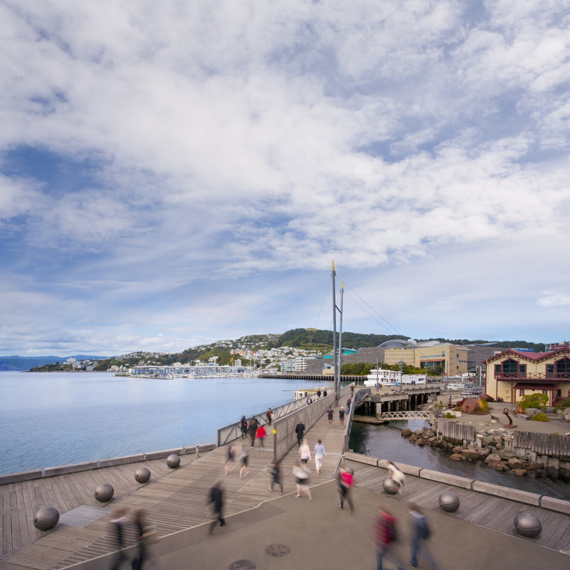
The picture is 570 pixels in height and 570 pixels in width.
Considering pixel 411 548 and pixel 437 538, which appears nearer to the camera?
pixel 411 548

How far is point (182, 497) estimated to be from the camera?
13781 mm

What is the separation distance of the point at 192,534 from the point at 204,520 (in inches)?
51.5

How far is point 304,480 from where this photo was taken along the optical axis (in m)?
13.8

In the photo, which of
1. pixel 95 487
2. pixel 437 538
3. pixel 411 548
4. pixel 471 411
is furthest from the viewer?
pixel 471 411

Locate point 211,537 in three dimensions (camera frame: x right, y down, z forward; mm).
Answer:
(-2017, 6955, 10414)

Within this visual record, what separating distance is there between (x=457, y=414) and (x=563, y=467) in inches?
546

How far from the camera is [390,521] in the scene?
8.19 m

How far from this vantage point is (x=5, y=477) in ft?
50.2

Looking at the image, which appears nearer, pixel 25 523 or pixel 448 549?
pixel 448 549

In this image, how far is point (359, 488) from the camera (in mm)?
14547

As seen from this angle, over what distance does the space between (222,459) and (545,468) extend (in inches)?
950

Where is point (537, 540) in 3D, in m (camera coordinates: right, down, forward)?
(6.86, 6.95, 10.27)

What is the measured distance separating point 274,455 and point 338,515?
5913mm

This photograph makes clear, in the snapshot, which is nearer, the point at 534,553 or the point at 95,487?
the point at 534,553

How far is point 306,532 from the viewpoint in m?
10.7

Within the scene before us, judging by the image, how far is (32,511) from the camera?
1274cm

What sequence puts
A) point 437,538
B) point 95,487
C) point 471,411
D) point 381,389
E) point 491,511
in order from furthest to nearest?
point 381,389
point 471,411
point 95,487
point 491,511
point 437,538

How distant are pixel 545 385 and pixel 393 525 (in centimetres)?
4841

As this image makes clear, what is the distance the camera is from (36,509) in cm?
1286

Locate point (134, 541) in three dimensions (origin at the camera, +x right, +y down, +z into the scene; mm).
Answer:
(-3934, 6703, 9852)

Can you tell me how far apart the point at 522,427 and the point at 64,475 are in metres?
34.8

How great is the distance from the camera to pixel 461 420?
3872 cm
